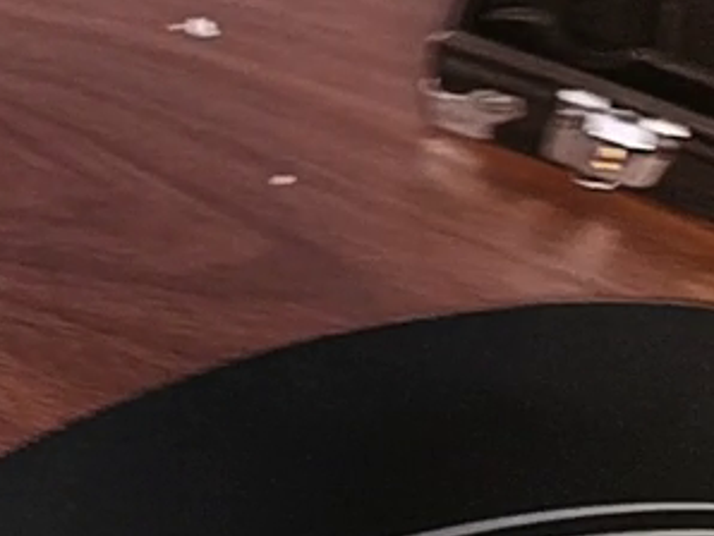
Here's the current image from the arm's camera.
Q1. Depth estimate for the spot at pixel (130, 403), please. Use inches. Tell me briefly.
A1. The distance between the lens and the spot at pixel (130, 403) is 6.4 in.

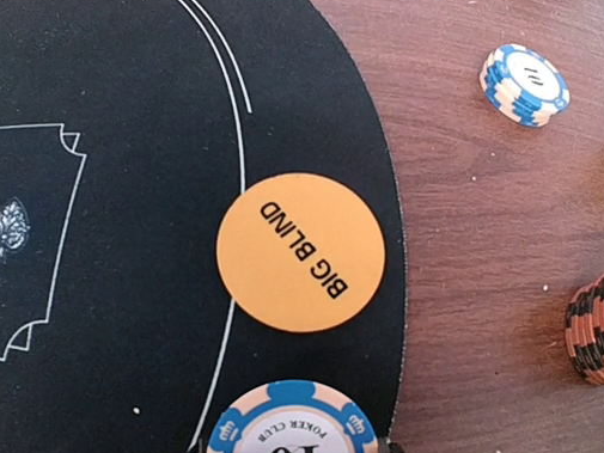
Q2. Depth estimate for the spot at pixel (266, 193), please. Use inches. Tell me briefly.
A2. The distance between the lens and the spot at pixel (266, 193) is 4.8 in.

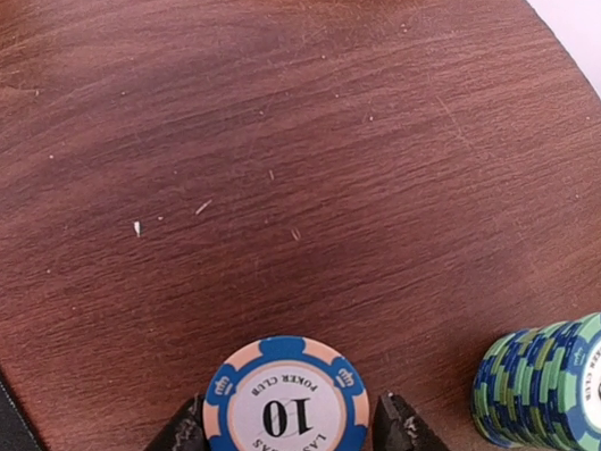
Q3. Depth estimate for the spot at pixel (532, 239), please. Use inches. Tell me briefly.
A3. The distance between the lens and the spot at pixel (532, 239) is 5.3 in.

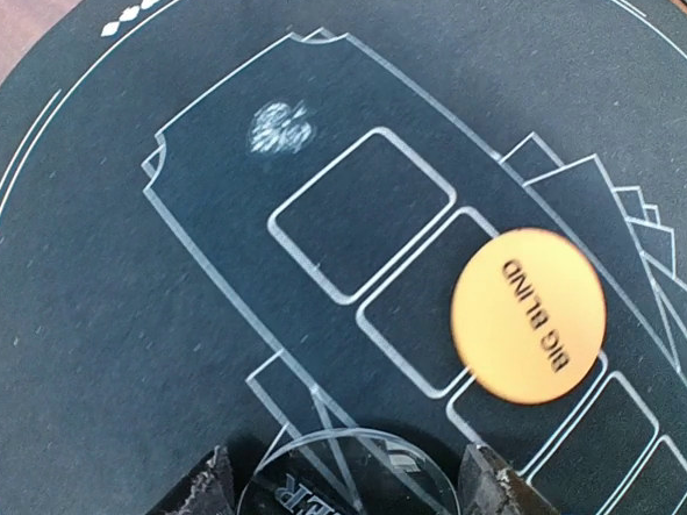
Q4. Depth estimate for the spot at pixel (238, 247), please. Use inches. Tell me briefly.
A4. The distance between the lens and the spot at pixel (238, 247) is 4.2 in.

